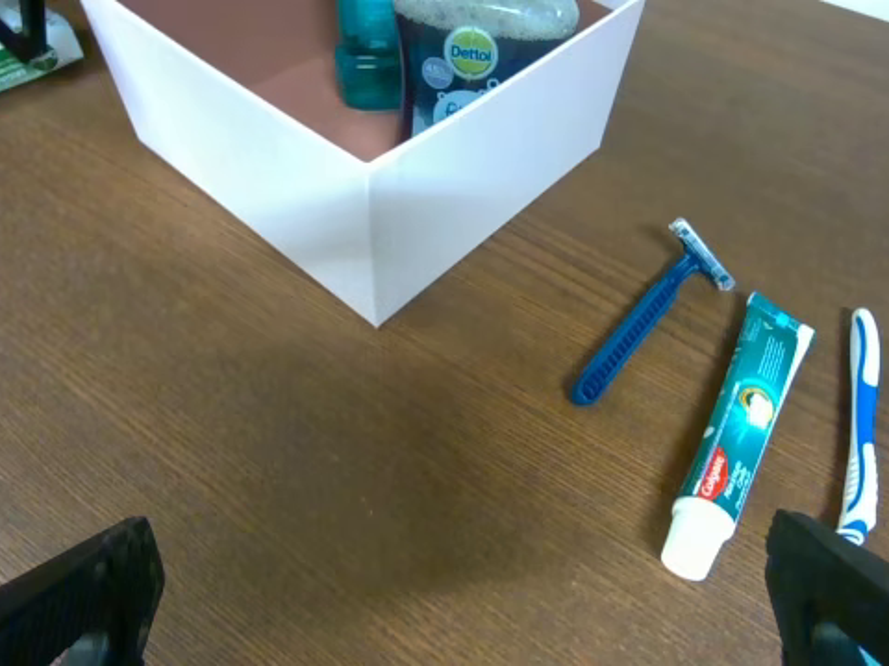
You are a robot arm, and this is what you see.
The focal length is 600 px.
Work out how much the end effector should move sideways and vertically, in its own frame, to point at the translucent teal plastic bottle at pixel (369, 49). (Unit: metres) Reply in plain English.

To line the gripper up with the translucent teal plastic bottle at pixel (369, 49) in its own frame, it should move 0.05 metres to the left and 0.08 metres up.

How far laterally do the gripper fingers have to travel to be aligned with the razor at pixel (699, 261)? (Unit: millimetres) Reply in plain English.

Taken left-right from the claw, the razor at pixel (699, 261) is located 126 millimetres to the right.

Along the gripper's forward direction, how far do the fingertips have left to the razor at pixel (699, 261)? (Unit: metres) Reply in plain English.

Along the tool axis, the razor at pixel (699, 261) sits beyond the tool tip by 0.22 metres.

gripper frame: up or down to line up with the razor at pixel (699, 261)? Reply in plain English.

In the tool frame, pointing straight at the razor at pixel (699, 261) requires the gripper to move down.

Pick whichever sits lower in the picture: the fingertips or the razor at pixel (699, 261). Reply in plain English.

In the picture, the fingertips appear lower than the razor at pixel (699, 261).

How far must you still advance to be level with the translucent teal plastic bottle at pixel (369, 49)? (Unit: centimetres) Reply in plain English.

Along the tool axis, the translucent teal plastic bottle at pixel (369, 49) sits beyond the tool tip by 31 centimetres.

